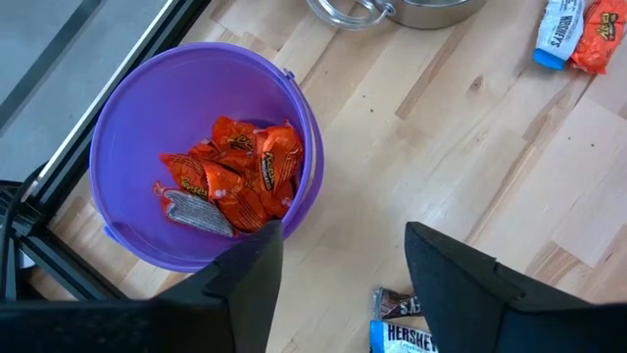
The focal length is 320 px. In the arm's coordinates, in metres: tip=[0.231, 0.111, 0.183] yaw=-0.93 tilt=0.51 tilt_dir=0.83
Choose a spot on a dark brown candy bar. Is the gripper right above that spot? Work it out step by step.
Dark brown candy bar: pixel (395, 304)
Spot straight below the gripper: (348, 230)
Gap right in the picture: about 0.039 m
Gap up in the picture: about -0.063 m
Picture right, in the arm's axes = (cos(yaw), sin(yaw)) = (cos(-0.93), sin(-0.93)) = (0.598, -0.802)
Picture up, in the arm's axes = (-sin(yaw), cos(yaw)) = (0.802, 0.598)
Move = gap right * picture right + gap up * picture up = 0.039 * (0.598, -0.802) + (-0.063) * (0.802, 0.598) = (-0.027, -0.069) m
Target = tip + move = (0.231, 0.111) + (-0.027, -0.069) = (0.204, 0.042) m
Length of the move = sqrt((-0.027)^2 + (-0.069)^2) = 0.074 m
Lined up (within 0.02 m)? 0.074 >= 0.02, so no
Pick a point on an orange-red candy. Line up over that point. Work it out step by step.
Orange-red candy: pixel (183, 166)
Spot straight below the gripper: (348, 230)
Gap right in the picture: about -0.136 m
Gap up in the picture: about 0.052 m
Picture right, in the arm's axes = (cos(yaw), sin(yaw)) = (cos(-0.93), sin(-0.93)) = (0.598, -0.802)
Picture up, in the arm's axes = (-sin(yaw), cos(yaw)) = (0.802, 0.598)
Move = gap right * picture right + gap up * picture up = -0.136 * (0.598, -0.802) + 0.052 * (0.802, 0.598) = (-0.040, 0.140) m
Target = tip + move = (0.231, 0.111) + (-0.040, 0.140) = (0.191, 0.251) m
Length of the move = sqrt((-0.040)^2 + 0.140^2) = 0.146 m
Lined up already (within 0.02 m)? 0.146 >= 0.02, so no
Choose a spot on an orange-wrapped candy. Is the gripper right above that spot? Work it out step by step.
Orange-wrapped candy: pixel (605, 40)
Spot straight below the gripper: (348, 230)
Gap right in the picture: about 0.225 m
Gap up in the picture: about 0.163 m
Picture right, in the arm's axes = (cos(yaw), sin(yaw)) = (cos(-0.93), sin(-0.93)) = (0.598, -0.802)
Picture up, in the arm's axes = (-sin(yaw), cos(yaw)) = (0.802, 0.598)
Move = gap right * picture right + gap up * picture up = 0.225 * (0.598, -0.802) + 0.163 * (0.802, 0.598) = (0.265, -0.083) m
Target = tip + move = (0.231, 0.111) + (0.265, -0.083) = (0.496, 0.028) m
Length of the move = sqrt(0.265^2 + (-0.083)^2) = 0.278 m
Lined up (within 0.02 m)? 0.278 >= 0.02, so no
